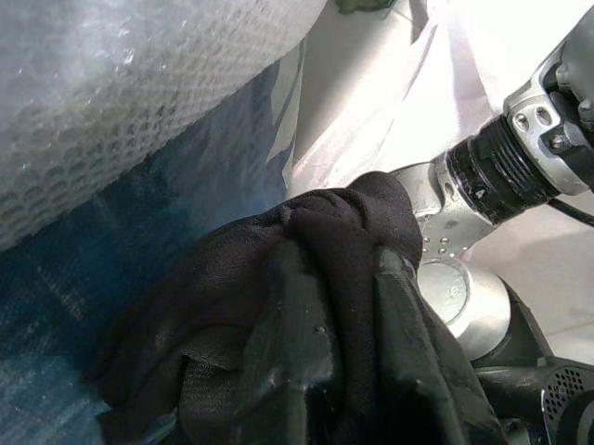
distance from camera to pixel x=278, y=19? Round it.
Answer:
about 20 cm
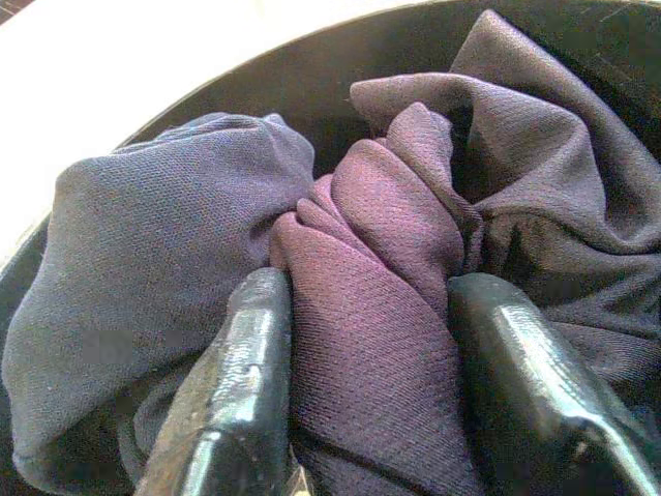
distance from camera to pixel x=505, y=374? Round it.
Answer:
about 6 cm
